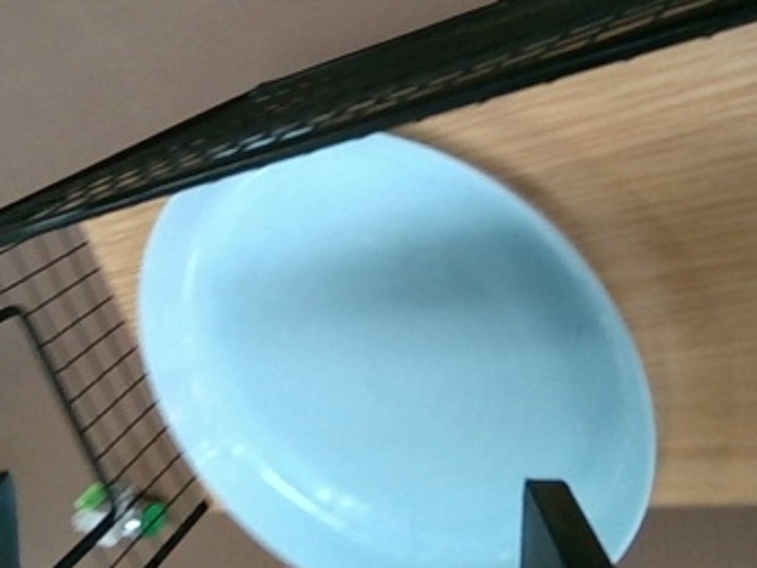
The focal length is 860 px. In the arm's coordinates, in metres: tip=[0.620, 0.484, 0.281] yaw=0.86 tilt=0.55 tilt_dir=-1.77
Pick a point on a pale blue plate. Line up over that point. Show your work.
Pale blue plate: at (381, 346)
Spot straight below the gripper: (474, 264)
Error right in the image ≈ -0.031 m
Error up in the image ≈ -0.040 m
Image right, in the arm's axes = (cos(yaw), sin(yaw)) = (cos(0.86), sin(0.86)) = (0.652, 0.758)
Image up, in the arm's axes = (-sin(yaw), cos(yaw)) = (-0.758, 0.652)
Move = error right × image right + error up × image up = -0.031 × (0.652, 0.758) + (-0.040) × (-0.758, 0.652) = (0.010, -0.050) m
Goal = tip + move = (0.620, 0.484) + (0.010, -0.050) = (0.630, 0.434) m
Distance to move = √(0.010² + (-0.050)²) = 0.051 m
Lined up before moving (within 0.02 m)? 0.051 ≥ 0.02, so no
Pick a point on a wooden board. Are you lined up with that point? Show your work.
Wooden board: at (753, 179)
Spot straight below the gripper: (474, 264)
Error right in the image ≈ 0.070 m
Error up in the image ≈ 0.038 m
Image right, in the arm's axes = (cos(yaw), sin(yaw)) = (cos(0.86), sin(0.86)) = (0.652, 0.758)
Image up, in the arm's axes = (-sin(yaw), cos(yaw)) = (-0.758, 0.652)
Move = error right × image right + error up × image up = 0.070 × (0.652, 0.758) + 0.038 × (-0.758, 0.652) = (0.017, 0.078) m
Goal = tip + move = (0.620, 0.484) + (0.017, 0.078) = (0.637, 0.562) m
Distance to move = √(0.017² + 0.078²) = 0.080 m
Lined up (within 0.02 m)? 0.080 ≥ 0.02, so no
